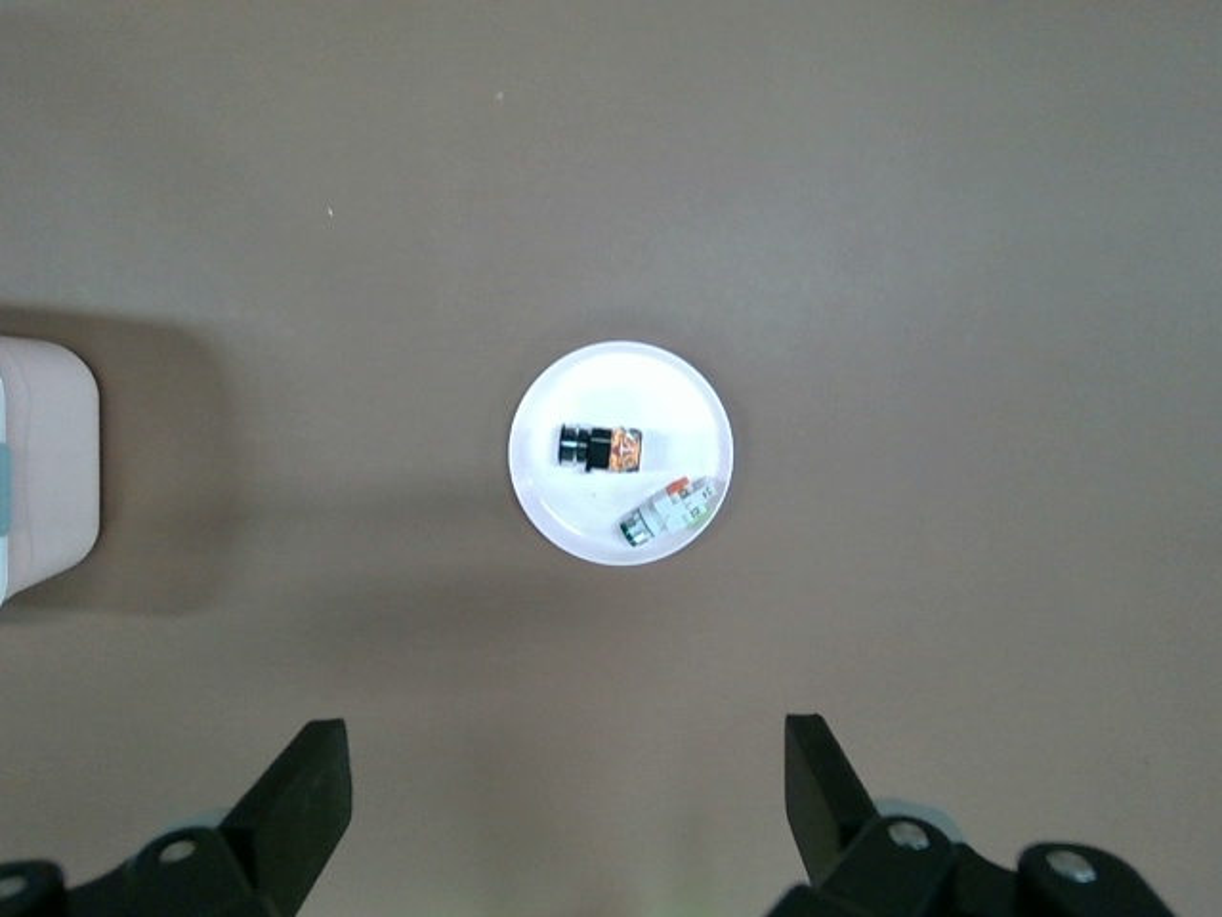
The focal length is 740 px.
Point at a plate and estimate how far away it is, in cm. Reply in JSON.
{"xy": [613, 383], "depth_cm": 61.3}
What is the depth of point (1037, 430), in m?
0.61
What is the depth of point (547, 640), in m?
0.65
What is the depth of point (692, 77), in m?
0.58
